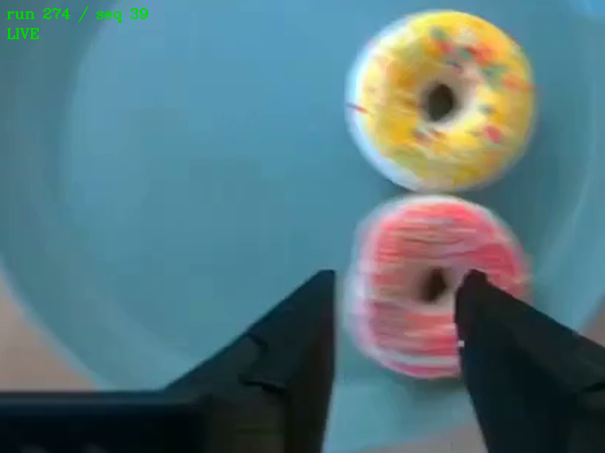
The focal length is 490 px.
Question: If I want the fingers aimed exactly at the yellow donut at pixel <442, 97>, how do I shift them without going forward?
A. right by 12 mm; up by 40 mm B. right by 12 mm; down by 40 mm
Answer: A.

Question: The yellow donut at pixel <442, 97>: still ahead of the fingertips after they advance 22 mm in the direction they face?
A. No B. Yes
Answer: B.

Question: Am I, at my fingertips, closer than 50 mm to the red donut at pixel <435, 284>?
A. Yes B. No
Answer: A.

